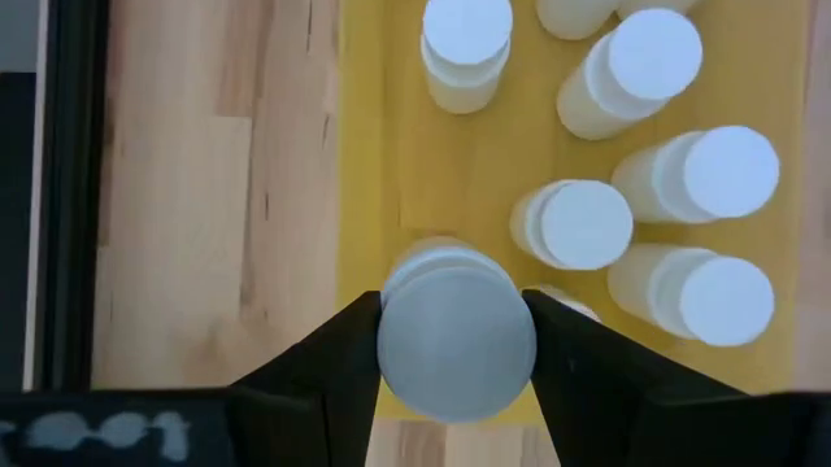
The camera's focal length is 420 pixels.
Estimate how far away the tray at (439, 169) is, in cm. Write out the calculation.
Physical span ≈ 25.0 cm
Edge pixels: (342, 190), (798, 196)
Apparent span = √((798 - 342)² + (196 - 190)²) = 456 px
Depth = focal length × physical span / apparent span = 420 × 25.0 / 456 = 23.0 cm
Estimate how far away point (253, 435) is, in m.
0.04
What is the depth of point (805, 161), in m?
0.22
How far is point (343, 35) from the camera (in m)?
0.24
